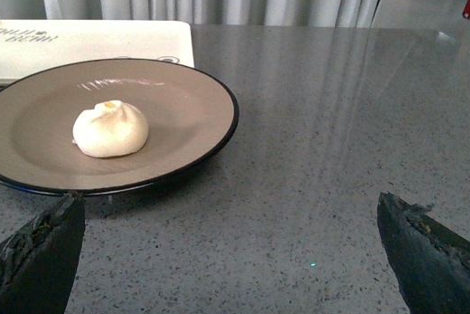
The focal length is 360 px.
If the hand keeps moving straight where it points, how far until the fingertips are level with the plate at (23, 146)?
163 mm
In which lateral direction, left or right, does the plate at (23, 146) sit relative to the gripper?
left
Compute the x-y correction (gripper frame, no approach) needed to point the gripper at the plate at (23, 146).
left by 145 mm and down by 91 mm
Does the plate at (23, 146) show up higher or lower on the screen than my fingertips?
higher
